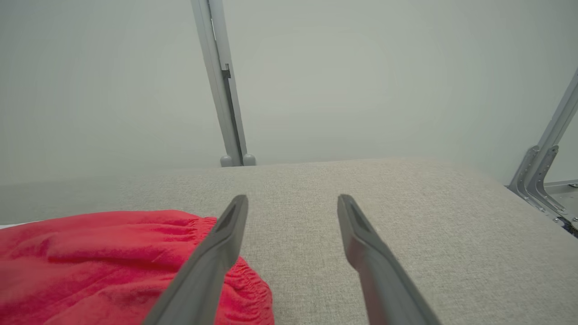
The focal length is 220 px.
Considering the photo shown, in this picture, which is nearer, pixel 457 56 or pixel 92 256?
pixel 92 256

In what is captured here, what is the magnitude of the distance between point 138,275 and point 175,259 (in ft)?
0.108

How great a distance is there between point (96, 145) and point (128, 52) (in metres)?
0.322

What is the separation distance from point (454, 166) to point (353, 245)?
1.284 ft

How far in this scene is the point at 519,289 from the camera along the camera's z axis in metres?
0.182

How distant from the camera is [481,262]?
20.8cm

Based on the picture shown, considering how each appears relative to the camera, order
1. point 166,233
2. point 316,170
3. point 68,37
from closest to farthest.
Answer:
point 166,233, point 316,170, point 68,37

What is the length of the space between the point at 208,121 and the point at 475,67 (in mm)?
771

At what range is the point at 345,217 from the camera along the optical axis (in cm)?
9.4

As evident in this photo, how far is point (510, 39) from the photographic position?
55.3cm

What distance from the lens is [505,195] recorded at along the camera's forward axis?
0.298 metres

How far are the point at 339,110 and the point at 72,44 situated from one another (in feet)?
2.393

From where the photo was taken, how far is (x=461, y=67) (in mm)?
595

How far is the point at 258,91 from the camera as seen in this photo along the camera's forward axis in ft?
2.052

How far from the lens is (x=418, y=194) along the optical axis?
305mm

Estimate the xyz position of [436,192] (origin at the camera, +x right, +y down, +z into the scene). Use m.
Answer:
(0.207, 0.017, 0.310)

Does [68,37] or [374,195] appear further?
[68,37]

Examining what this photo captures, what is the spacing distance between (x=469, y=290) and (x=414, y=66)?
1.976 feet

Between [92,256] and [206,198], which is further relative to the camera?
[206,198]

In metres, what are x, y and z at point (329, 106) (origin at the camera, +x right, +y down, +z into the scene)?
(0.118, -0.216, 0.649)

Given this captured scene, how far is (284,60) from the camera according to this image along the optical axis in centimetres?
58.3

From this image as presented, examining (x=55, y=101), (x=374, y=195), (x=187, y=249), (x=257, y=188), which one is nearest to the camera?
(x=187, y=249)

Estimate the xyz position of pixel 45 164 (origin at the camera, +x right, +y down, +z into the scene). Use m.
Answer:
(-0.823, -0.052, 0.722)
